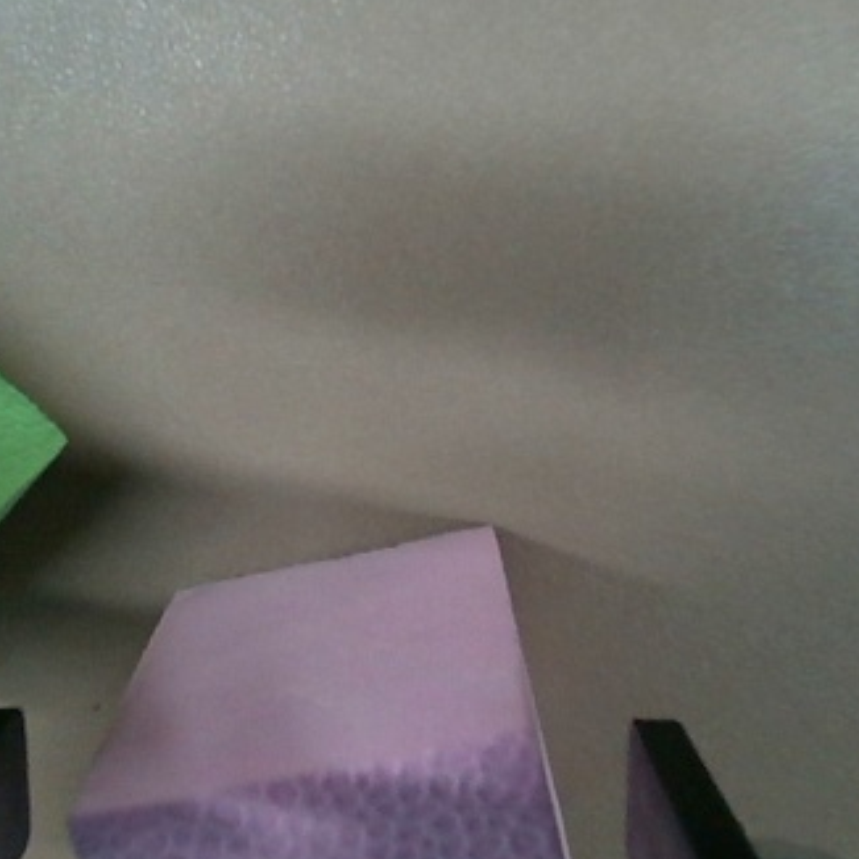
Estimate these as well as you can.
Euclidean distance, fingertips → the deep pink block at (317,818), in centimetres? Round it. 4 cm
